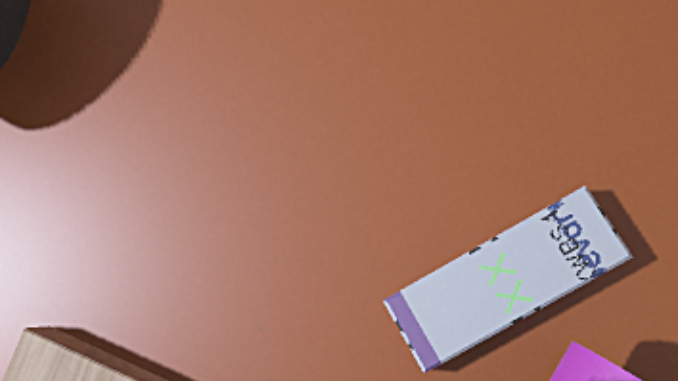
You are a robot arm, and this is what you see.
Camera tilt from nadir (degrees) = 10 degrees
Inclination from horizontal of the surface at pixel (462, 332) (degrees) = 0 degrees
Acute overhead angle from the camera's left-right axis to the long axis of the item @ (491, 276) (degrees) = 30 degrees
